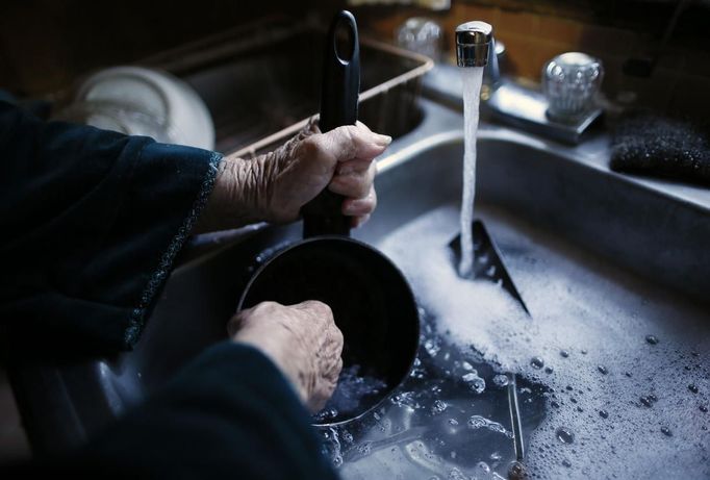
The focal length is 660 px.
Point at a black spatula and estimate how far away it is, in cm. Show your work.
Location: (487, 260)
Edges: (459, 234), (529, 314)
Apparent size = √((529 − 459)² + (314 − 234)²) = 106 px
True size ≈ 10.3 cm
Distance from the camera = focal length × true size ÷ apparent size = 660 × 10.3 ÷ 106 = 64.1 cm
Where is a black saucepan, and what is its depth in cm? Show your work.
Location: (345, 257)
Edges: (335, 17), (363, 413)
Apparent size = √((363 − 335)² + (413 − 17)²) = 397 px
True size ≈ 32.7 cm
Distance from the camera = focal length × true size ÷ apparent size = 660 × 32.7 ÷ 397 = 54.4 cm
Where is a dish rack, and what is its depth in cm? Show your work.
Location: (288, 83)
Edges: (141, 62), (420, 87)
Apparent size = √((420 − 141)² + (87 − 62)²) = 280 px
True size ≈ 36.0 cm
Distance from the camera = focal length × true size ÷ apparent size = 660 × 36.0 ÷ 280 = 84.9 cm
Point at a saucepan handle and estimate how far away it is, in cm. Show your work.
Location: (336, 117)
Edges: (324, 233), (347, 10)
Apparent size = √((347 − 324)² + (233 − 10)²) = 224 px
True size ≈ 16.8 cm
Distance from the camera = focal length × true size ÷ apparent size = 660 × 16.8 ÷ 224 = 49.5 cm
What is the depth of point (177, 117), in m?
0.666
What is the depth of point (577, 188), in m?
0.629
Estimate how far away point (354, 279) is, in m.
0.555
